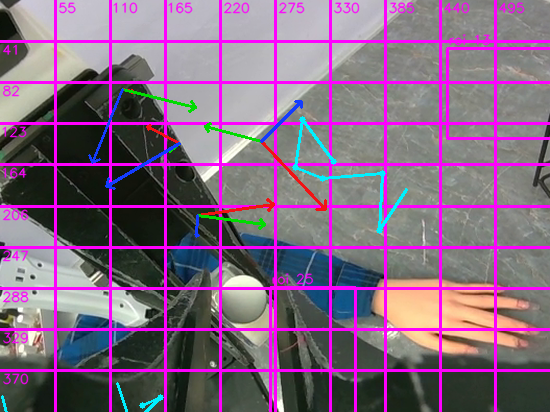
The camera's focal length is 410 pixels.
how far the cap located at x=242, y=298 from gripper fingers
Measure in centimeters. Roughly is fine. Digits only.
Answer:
1
